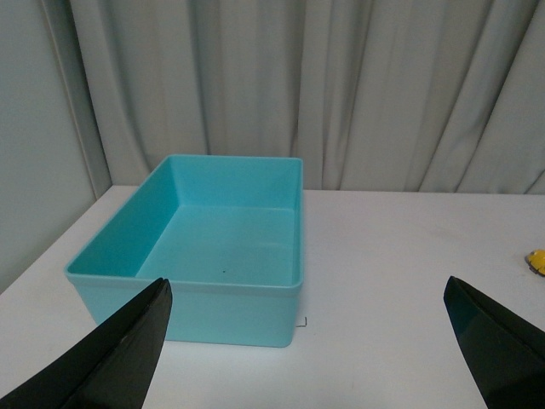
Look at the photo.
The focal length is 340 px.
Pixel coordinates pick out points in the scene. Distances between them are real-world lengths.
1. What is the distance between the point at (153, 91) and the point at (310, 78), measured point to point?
27.4 centimeters
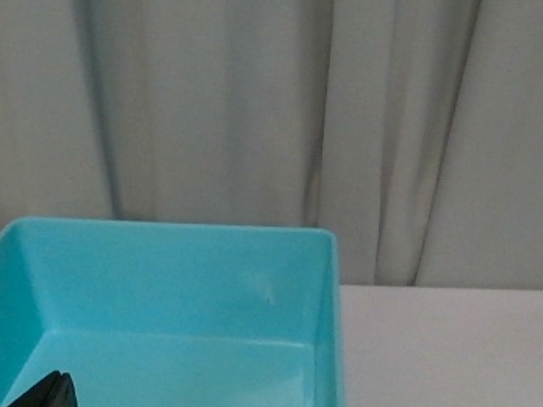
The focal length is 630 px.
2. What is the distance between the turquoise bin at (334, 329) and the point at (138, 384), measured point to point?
17.8 centimeters
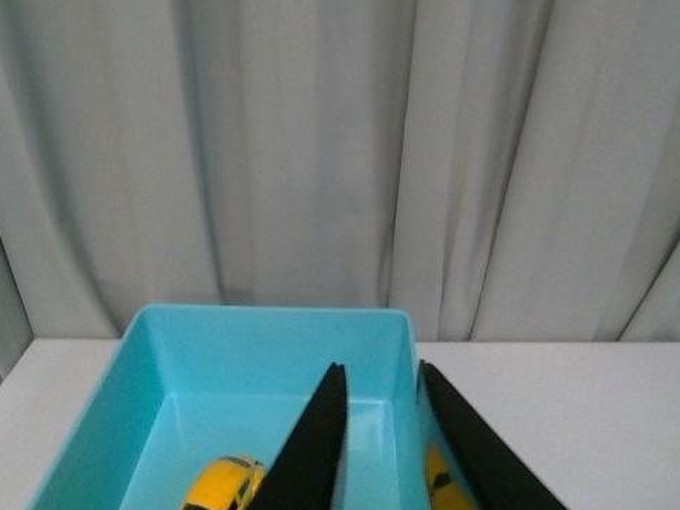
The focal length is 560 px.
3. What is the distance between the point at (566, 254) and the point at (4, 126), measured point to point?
50.5 centimeters
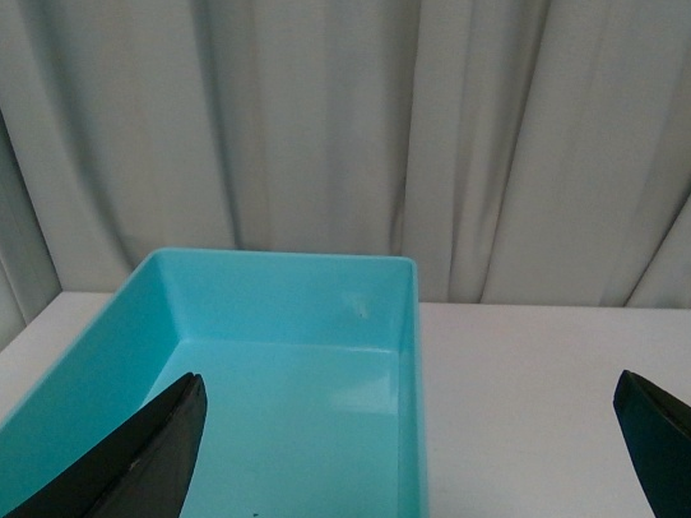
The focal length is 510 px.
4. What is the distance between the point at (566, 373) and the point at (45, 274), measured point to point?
53.8 centimeters
